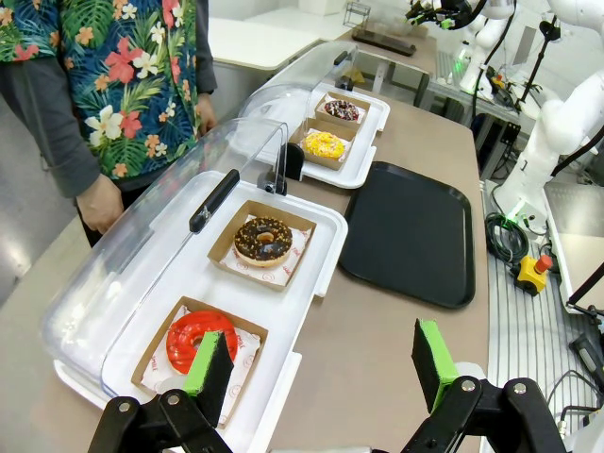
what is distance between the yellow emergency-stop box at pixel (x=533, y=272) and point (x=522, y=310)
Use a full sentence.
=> Between the yellow emergency-stop box at pixel (x=533, y=272) and point (x=522, y=310), the distance is 4.2 inches.
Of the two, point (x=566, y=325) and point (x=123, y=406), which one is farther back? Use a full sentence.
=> From the camera's viewpoint, the farther of point (x=566, y=325) and point (x=123, y=406) is point (x=566, y=325).
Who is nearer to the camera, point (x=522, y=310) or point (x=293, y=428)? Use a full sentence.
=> In this photo, of point (x=522, y=310) and point (x=293, y=428), the one closer to the camera is point (x=293, y=428).
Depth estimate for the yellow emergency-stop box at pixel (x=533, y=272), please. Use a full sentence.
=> The depth of the yellow emergency-stop box at pixel (x=533, y=272) is 28.7 inches.
